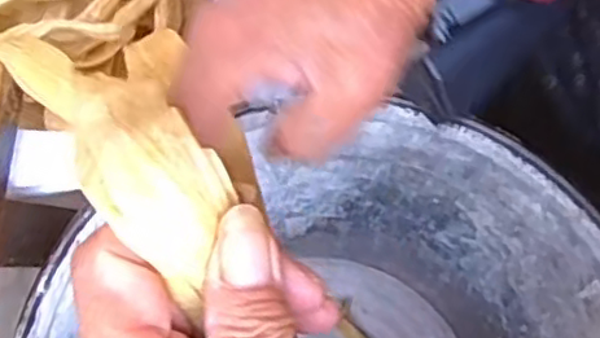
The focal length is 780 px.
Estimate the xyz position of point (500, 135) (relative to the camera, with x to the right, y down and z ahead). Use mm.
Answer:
(93, -16, 368)

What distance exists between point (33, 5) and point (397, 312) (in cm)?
39.8

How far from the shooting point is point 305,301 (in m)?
0.210

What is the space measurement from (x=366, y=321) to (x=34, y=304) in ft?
1.303

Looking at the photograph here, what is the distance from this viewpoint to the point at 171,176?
0.187m

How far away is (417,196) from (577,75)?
124mm

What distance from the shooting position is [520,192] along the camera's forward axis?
397 millimetres

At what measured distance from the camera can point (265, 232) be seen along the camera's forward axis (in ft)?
0.638

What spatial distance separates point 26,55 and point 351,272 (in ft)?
1.375

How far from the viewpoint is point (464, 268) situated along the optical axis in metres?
0.548

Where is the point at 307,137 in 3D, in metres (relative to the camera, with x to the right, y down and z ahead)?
(0.003, -0.011, 0.271)

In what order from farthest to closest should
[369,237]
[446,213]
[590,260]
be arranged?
[369,237] → [446,213] → [590,260]

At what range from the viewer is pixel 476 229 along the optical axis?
1.562 feet

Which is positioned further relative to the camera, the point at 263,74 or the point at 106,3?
the point at 106,3

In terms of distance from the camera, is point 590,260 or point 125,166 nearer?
point 125,166

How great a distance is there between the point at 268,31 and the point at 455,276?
1.187 ft

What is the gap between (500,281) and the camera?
508 mm

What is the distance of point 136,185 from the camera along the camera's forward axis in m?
0.186

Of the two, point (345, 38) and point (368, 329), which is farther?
point (368, 329)

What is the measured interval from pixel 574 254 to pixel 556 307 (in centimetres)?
6.8

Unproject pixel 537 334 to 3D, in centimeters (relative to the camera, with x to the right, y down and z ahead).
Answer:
(14.7, 10.3, 49.0)

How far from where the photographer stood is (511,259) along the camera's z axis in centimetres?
46.6

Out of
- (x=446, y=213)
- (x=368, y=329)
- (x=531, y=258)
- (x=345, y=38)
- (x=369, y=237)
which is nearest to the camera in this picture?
(x=345, y=38)
